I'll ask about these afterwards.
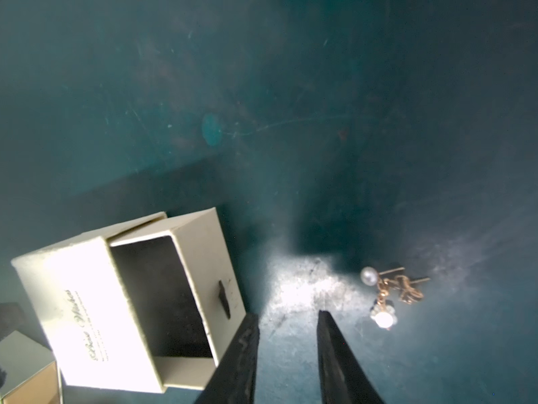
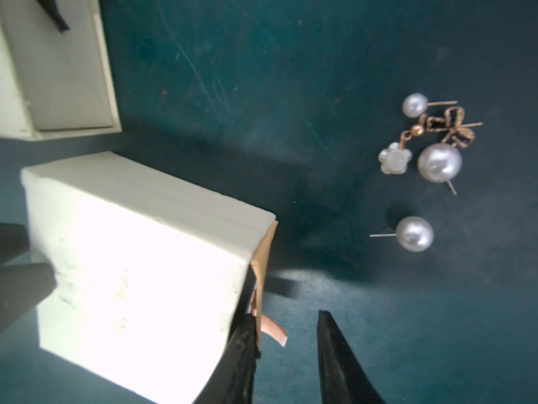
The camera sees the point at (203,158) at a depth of 109mm.
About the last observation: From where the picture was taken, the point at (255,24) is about 89mm away.
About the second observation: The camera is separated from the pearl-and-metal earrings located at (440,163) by 82mm.
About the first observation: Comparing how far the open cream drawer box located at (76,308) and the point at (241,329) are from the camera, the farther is the open cream drawer box located at (76,308).
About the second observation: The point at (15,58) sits 74mm from the camera.
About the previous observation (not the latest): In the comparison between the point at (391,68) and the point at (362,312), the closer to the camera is the point at (391,68).
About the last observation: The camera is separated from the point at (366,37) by 82mm.
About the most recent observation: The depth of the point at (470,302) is 102mm.
